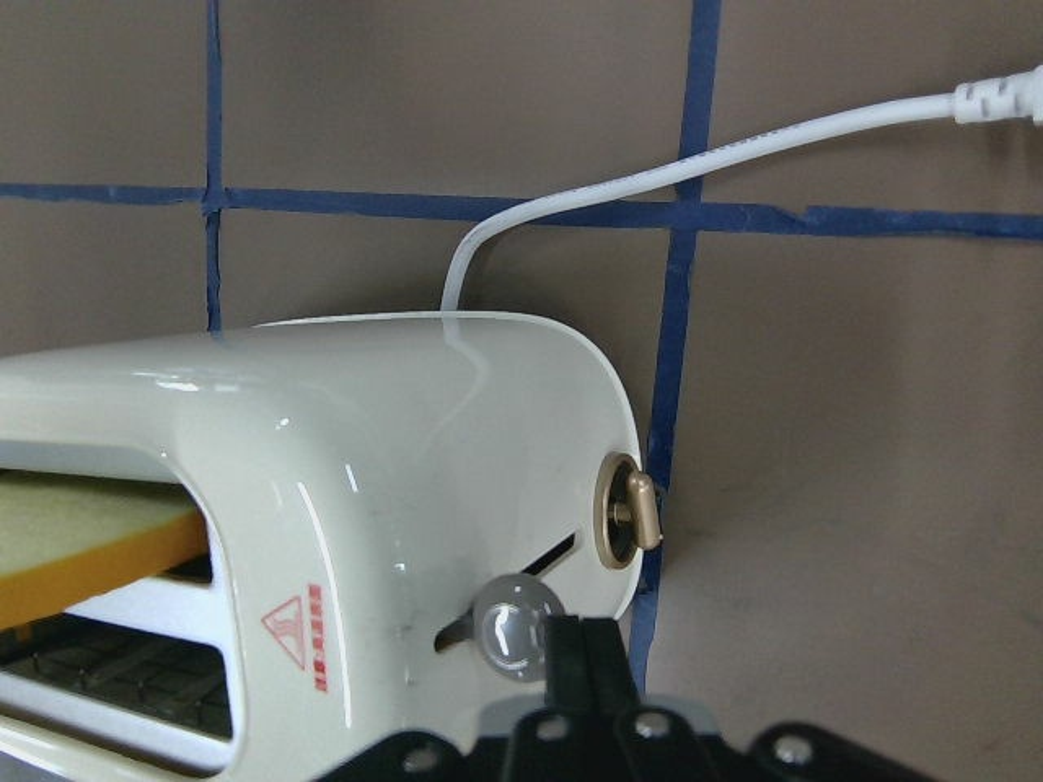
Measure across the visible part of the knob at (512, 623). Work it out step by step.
True size ≈ 2.2 cm
Endpoints: (500, 671), (526, 575)
Apparent size = √((526 − 500)² + (671 − 575)²) = 99 px
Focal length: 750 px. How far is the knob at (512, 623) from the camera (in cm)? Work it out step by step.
Distance from the camera = focal length × true size ÷ apparent size = 750 × 2.2 ÷ 99 = 16.7 cm
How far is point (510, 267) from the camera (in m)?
0.311
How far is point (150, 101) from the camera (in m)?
0.393
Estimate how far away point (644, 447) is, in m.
0.294
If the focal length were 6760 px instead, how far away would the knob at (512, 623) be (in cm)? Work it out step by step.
Distance from the camera = focal length × true size ÷ apparent size = 6760 × 2.2 ÷ 99 = 150.2 cm
